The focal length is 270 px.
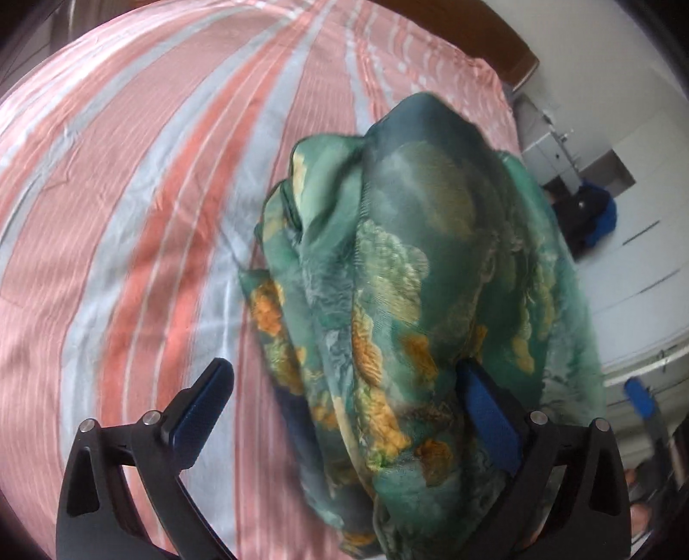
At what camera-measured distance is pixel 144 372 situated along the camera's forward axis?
4.71 inches

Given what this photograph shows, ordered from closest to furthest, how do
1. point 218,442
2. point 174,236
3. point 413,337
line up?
point 413,337
point 218,442
point 174,236

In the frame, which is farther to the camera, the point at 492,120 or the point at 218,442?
the point at 492,120

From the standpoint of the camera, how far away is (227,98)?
205 mm

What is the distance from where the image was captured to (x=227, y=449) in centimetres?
12.5

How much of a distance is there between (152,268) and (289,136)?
172mm

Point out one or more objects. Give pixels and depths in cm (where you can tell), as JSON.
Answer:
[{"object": "bunched green floral garment", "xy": [400, 301]}, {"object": "striped bed", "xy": [128, 194], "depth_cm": 14.4}]

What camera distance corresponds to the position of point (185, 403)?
71mm

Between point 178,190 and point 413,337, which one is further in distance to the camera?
point 178,190

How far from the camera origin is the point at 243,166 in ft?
0.616

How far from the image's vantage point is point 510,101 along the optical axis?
3.700ft

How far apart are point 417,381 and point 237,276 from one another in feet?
0.424

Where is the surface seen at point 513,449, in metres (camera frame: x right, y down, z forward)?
(0.046, 0.044, 0.052)

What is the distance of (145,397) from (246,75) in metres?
0.347

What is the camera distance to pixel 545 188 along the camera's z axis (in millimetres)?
1534

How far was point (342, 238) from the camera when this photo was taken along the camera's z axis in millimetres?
114

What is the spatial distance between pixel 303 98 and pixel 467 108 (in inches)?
33.10

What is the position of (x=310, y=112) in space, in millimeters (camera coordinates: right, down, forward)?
(-37, -201, 258)
